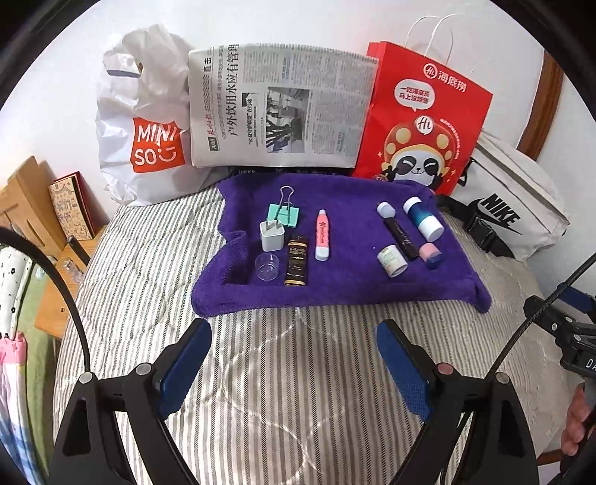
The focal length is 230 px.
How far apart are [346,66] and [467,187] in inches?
13.11

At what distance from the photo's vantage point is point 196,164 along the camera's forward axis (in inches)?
9.23

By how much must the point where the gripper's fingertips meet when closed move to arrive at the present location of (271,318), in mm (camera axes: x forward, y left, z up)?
(106, 23, -28)

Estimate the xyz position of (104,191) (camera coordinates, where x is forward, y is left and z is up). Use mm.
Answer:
(455, 528, 189)

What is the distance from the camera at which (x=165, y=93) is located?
0.183m

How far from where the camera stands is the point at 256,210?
326 mm

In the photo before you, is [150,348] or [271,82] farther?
[271,82]

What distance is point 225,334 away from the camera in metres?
0.222

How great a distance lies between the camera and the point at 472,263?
1.023 feet

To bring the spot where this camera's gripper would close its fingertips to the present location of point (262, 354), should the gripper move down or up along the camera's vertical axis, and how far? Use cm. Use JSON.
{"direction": "down", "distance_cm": 6.0}

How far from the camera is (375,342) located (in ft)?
0.745

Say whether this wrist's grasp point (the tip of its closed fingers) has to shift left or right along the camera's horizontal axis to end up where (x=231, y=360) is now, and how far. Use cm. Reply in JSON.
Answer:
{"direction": "left", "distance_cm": 6.1}

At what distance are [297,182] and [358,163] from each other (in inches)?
4.45

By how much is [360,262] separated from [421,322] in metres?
0.113

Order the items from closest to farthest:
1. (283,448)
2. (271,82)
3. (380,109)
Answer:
(283,448) → (271,82) → (380,109)

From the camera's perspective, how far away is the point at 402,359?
0.081 metres

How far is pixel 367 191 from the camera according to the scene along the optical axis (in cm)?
36.0

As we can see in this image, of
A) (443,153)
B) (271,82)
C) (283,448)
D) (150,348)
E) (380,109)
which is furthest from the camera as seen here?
(443,153)

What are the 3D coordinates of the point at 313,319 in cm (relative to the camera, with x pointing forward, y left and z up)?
(24.0, -2.1, -6.4)

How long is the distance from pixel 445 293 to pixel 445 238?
0.370 feet

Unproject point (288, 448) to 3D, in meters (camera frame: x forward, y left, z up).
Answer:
(0.154, 0.005, -0.170)

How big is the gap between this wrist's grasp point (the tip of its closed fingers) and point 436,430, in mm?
99

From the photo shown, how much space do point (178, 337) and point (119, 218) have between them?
26.5cm

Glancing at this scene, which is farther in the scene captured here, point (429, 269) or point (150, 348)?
point (429, 269)

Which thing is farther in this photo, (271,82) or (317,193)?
(317,193)

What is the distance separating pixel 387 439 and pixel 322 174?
1.208ft

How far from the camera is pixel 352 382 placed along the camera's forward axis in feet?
0.653
